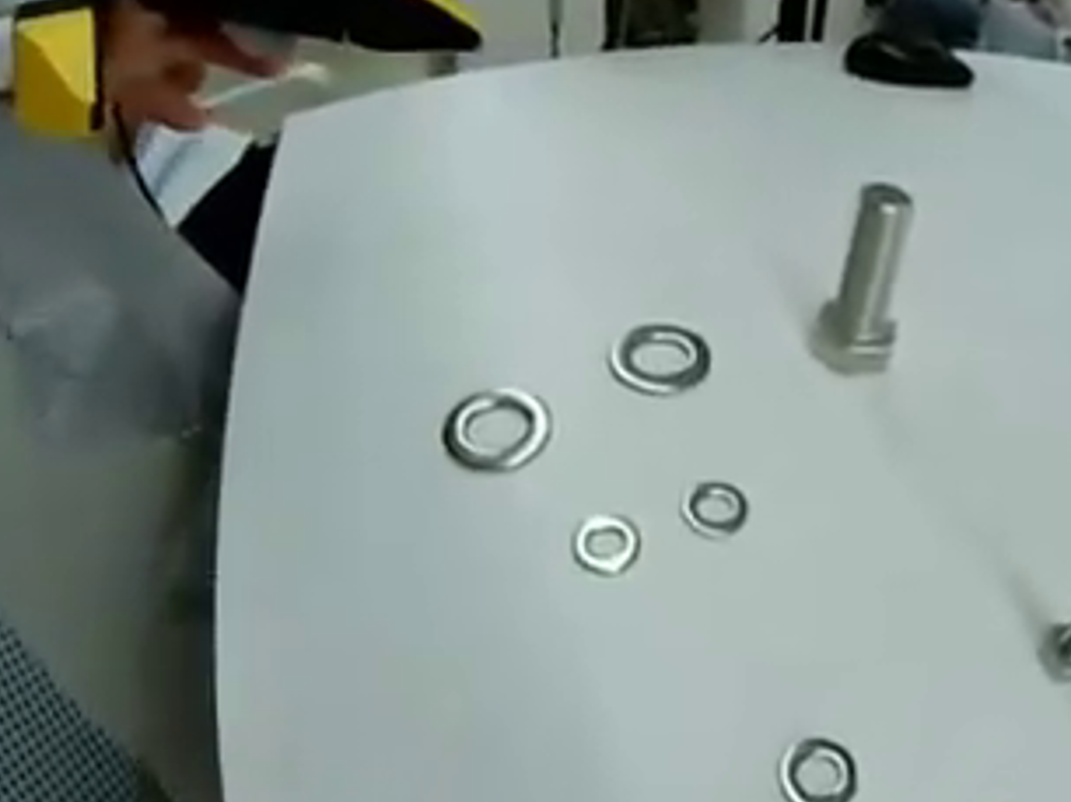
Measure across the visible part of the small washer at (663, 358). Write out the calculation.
Physical size ≈ 3.5 cm
Edge pixels: (610, 358), (708, 358)
Apparent size = 708 - 610 = 98 px
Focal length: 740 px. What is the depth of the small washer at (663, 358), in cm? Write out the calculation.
Distance from the camera = focal length · physical size / apparent size = 740 · 3.5 / 98 = 26.4 cm
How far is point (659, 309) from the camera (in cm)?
27.5
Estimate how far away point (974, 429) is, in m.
0.237
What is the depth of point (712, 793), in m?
0.164
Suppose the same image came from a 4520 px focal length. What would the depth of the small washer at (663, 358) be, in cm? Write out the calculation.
Distance from the camera = focal length · physical size / apparent size = 4520 · 3.5 / 98 = 161.4 cm
